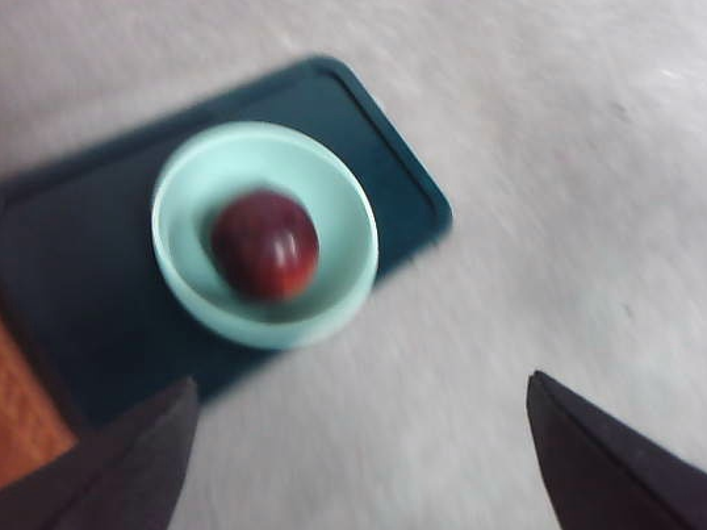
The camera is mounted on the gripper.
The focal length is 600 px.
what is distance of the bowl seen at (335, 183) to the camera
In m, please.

0.358 meters, roughly.

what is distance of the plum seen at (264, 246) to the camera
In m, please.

The plum seen at (264, 246) sits about 0.324 meters away.

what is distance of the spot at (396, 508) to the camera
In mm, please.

Approximately 351 millimeters.

